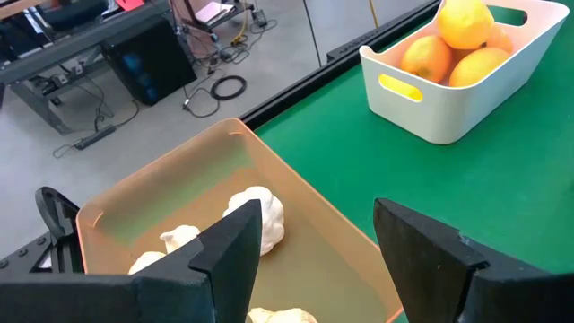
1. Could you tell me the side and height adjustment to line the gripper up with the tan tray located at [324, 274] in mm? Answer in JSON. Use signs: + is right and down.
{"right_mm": 20, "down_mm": 123}
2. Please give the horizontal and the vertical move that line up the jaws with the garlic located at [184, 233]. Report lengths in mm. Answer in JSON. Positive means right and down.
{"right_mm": -112, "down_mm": 104}
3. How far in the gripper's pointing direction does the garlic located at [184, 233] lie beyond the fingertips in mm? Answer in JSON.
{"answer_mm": 144}
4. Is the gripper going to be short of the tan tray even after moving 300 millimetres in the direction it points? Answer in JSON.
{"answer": false}
